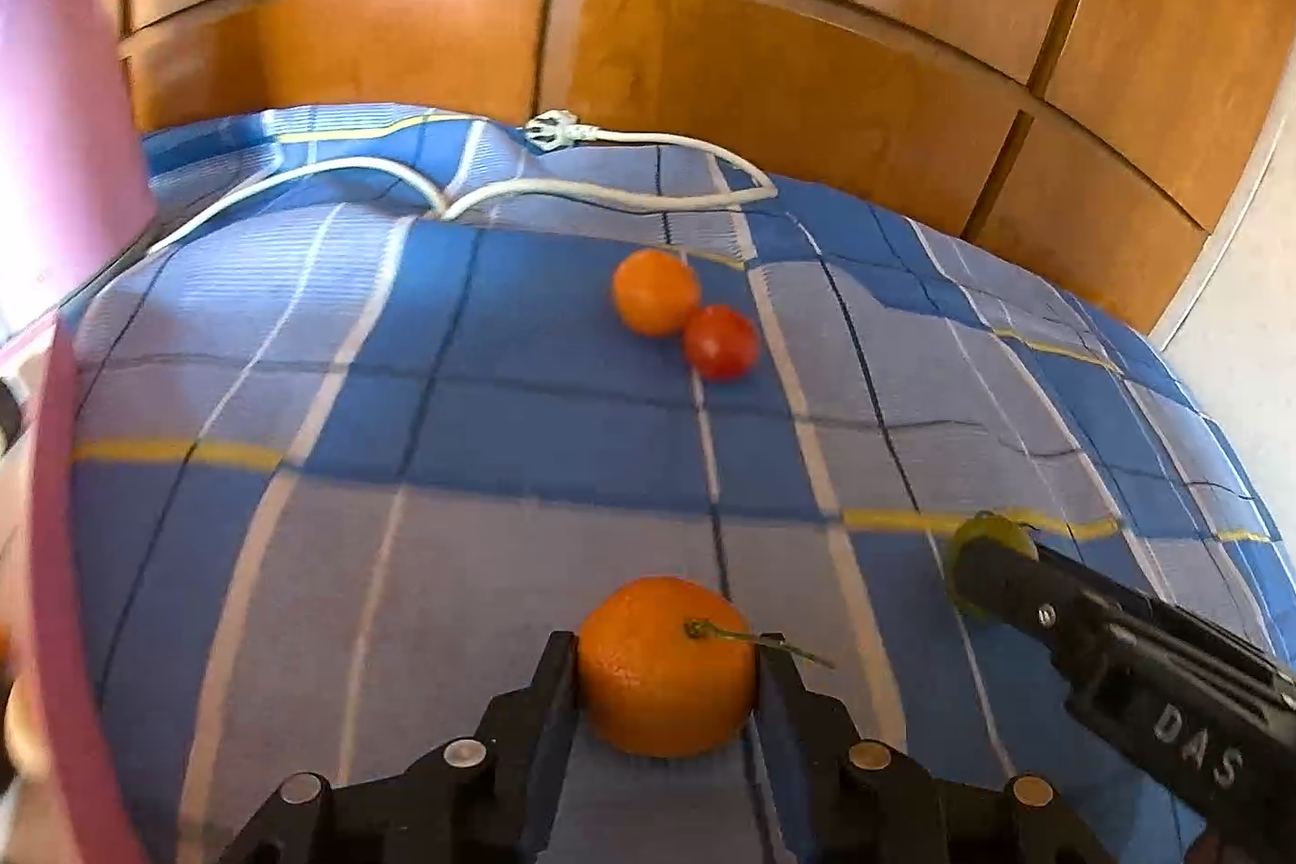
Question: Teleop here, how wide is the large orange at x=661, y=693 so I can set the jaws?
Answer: 3.5 cm

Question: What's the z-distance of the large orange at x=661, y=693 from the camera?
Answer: 10.0 cm

